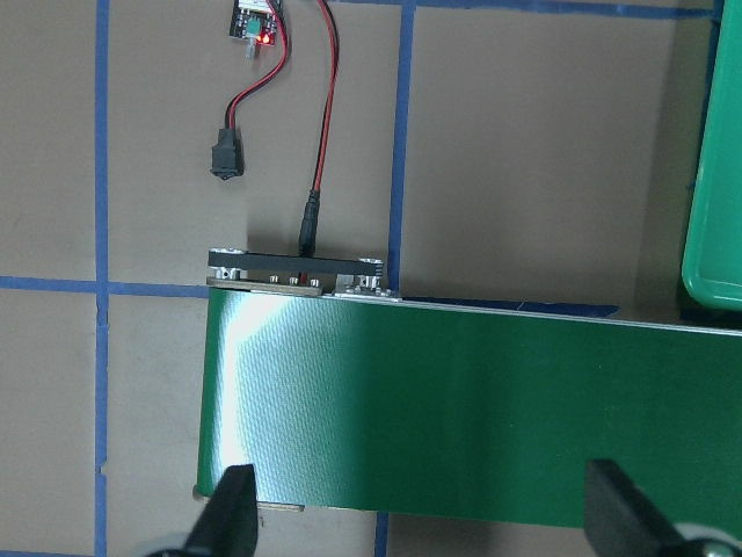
### Please say if the green tray seen at (712, 266) is on the left or right of the tool.
right

### How far ahead of the fingertips is the green tray seen at (712, 266), measured along the gripper's pointing direction, in inches? Round it. Say it as you would aloud.
eleven inches

### I want to point straight at the green tray seen at (712, 266). In my camera view, up or down?
up

